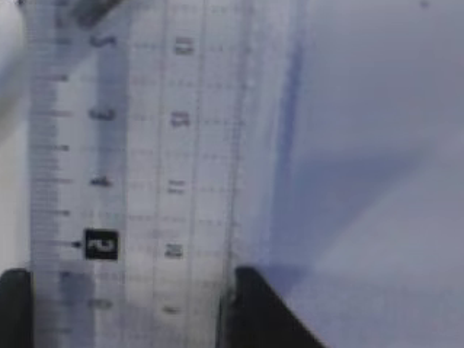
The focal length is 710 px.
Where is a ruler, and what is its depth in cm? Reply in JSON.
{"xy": [156, 102], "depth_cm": 9.9}
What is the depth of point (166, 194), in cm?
10.3
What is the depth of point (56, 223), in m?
0.104
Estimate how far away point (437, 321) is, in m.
0.119
